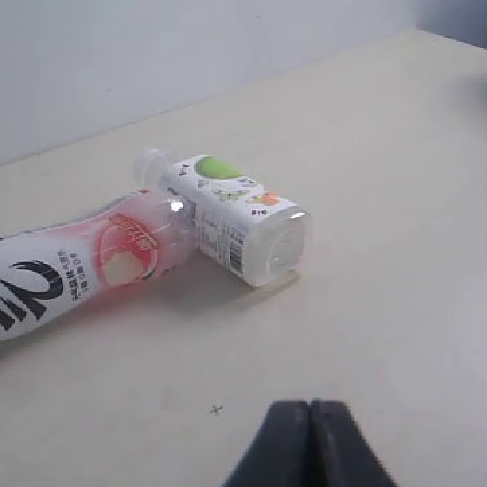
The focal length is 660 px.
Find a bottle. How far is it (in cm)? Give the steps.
Pixel: (4, 288)
Edge pixels: (24, 232), (58, 316)
Span in the image = √((58 - 24)² + (316 - 232)²) = 91 px
Physical span ≈ 6.1 cm
Depth = focal length · physical span / span in the image = 660 · 6.1 / 91 = 44.2 cm
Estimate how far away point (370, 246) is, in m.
0.563
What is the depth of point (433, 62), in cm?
91.0
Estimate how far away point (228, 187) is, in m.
0.514
